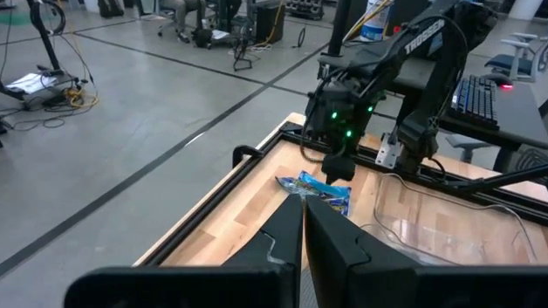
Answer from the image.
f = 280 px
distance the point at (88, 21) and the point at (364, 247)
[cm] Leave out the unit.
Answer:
621.0
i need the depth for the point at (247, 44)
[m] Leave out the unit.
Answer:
3.991
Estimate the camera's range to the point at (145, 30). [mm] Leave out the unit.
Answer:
4798
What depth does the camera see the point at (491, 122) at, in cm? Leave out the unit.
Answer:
84.4
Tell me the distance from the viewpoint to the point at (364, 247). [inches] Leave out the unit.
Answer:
2.6
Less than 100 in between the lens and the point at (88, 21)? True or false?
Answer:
false
